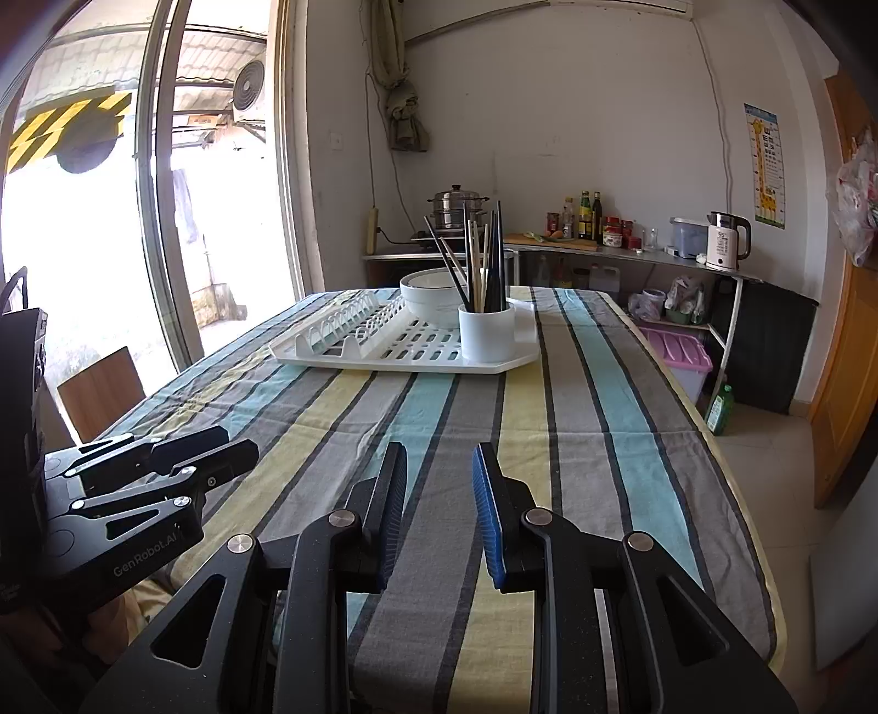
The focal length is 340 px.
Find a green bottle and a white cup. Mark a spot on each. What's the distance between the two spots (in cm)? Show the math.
Green bottle: at (718, 417), depth ≈ 110.0 cm
White cup: at (486, 333), depth ≈ 37.7 cm
Difference in the image plane ≈ 122.0 cm
Depth difference = 110.0 - 37.7 = 72.3 cm
Distance = √(difference in the image plane² + depth difference²) = √(122.0² + 72.3²) = 141.8 cm
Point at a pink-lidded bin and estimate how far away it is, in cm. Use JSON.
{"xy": [684, 355], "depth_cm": 118.0}
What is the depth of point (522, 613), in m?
0.145
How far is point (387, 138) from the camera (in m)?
1.525
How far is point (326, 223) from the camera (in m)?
1.314
